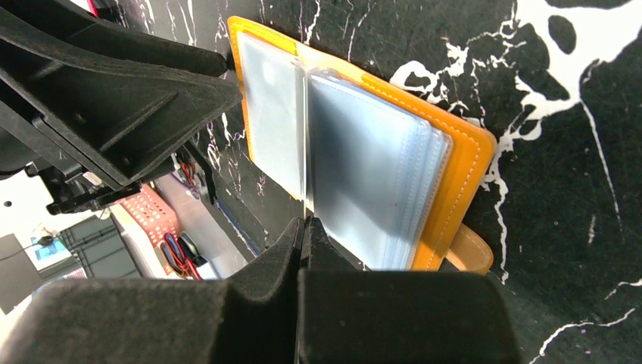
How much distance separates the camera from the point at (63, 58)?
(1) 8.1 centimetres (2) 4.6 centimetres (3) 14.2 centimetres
3
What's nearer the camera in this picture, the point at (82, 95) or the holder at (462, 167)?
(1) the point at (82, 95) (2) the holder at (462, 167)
2
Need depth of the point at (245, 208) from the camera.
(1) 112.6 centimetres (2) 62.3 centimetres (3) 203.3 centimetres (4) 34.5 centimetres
4
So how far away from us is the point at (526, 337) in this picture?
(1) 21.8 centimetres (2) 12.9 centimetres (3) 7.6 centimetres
2
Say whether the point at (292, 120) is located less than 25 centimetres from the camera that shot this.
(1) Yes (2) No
1
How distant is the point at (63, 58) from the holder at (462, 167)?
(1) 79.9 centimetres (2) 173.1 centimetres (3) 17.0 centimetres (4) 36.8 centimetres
3
